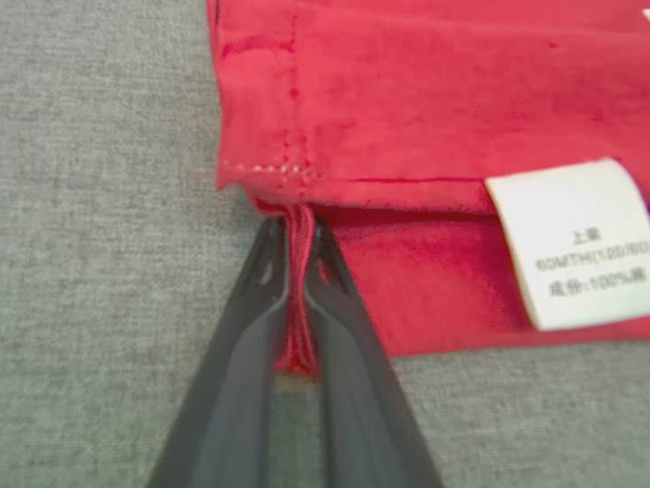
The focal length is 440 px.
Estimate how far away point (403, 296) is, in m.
0.092
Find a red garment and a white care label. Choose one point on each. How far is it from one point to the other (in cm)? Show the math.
Red garment: pixel (447, 55), depth ~ 10.3 cm
White care label: pixel (570, 208), depth ~ 8.6 cm
Gap in the image plane ~ 4.0 cm
Depth gap = 10.3 - 8.6 = 1.7 cm
Total distance = sqrt(gap in the image plane**2 + depth gap**2) = sqrt(4.0**2 + 1.7**2) = 4.3 cm
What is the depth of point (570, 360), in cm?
8.8
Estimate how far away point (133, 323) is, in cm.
8.4
